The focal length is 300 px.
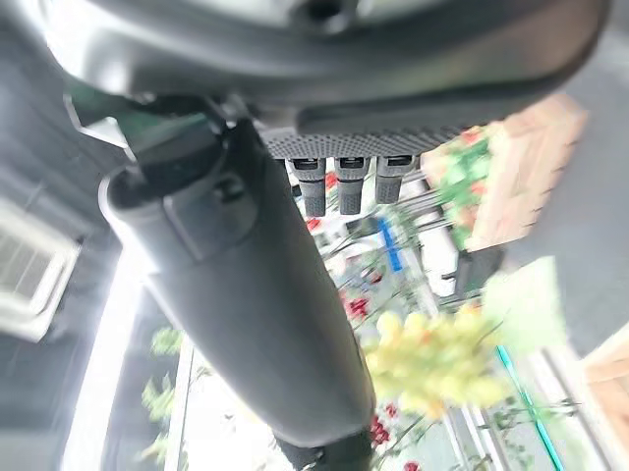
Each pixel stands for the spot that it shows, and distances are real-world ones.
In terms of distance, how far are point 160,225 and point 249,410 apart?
0.178ft

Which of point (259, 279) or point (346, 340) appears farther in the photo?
point (346, 340)

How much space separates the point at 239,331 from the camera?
61 millimetres

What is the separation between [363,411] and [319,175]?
4.75 inches

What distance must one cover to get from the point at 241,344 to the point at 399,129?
54mm

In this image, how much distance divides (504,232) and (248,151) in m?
0.796

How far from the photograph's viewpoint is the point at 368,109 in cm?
5.1

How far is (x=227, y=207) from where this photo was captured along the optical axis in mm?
52

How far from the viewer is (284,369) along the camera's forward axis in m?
0.068

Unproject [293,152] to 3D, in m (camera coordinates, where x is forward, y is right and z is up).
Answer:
(0.101, -0.007, 0.032)

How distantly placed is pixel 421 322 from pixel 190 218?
271 millimetres

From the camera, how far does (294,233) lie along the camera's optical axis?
62mm

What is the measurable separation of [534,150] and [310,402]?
1.982ft

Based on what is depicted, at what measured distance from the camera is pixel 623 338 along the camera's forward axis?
1.340ft

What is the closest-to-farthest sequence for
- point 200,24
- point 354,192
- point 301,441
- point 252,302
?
point 200,24, point 252,302, point 301,441, point 354,192

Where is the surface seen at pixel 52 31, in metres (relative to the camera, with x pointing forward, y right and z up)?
(0.040, -0.035, 0.029)

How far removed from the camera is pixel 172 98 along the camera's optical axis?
0.050 metres

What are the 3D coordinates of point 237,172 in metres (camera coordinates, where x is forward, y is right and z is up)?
(0.053, -0.013, 0.013)

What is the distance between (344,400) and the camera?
80 mm

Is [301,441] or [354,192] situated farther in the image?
[354,192]

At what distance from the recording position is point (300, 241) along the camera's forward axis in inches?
2.53

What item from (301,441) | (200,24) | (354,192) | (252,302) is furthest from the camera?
(354,192)
